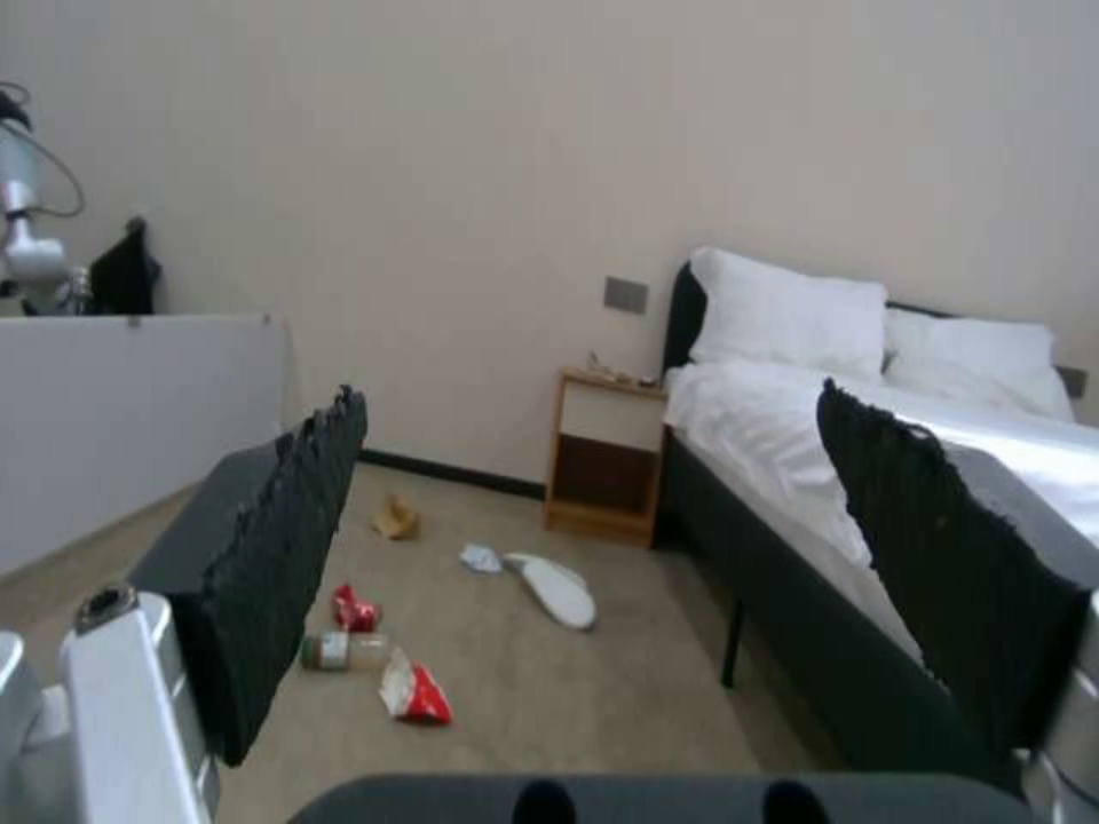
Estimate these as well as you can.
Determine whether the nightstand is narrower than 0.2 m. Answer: No
